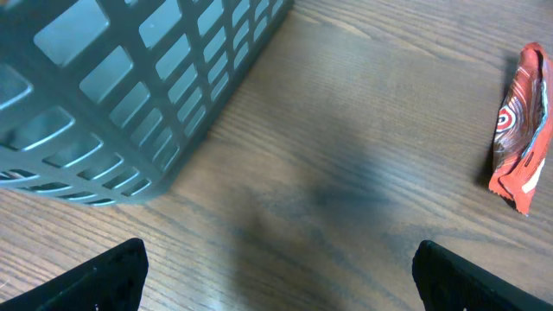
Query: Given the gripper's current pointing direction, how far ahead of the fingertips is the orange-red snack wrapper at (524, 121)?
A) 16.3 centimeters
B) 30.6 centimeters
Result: A
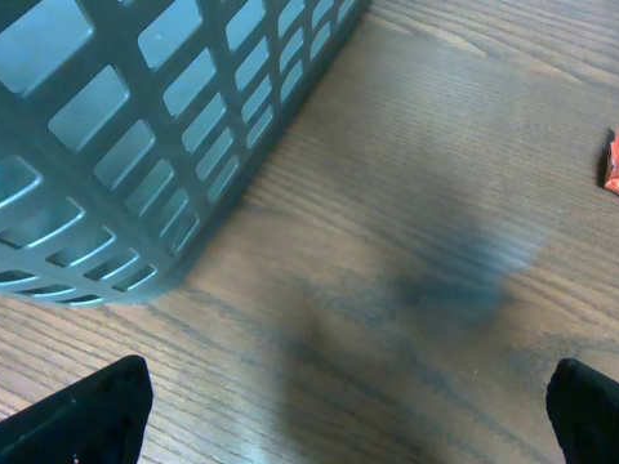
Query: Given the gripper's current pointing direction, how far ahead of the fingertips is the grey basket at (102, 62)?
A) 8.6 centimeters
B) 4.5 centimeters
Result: B
